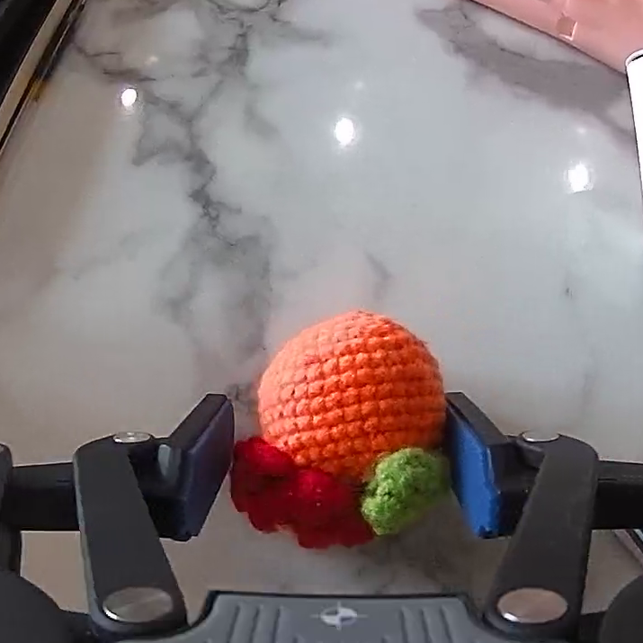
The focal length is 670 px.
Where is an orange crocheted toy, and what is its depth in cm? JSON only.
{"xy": [343, 462], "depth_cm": 12.7}
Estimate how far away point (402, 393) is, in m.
0.131
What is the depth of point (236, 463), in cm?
13.2
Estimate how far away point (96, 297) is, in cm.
18.7
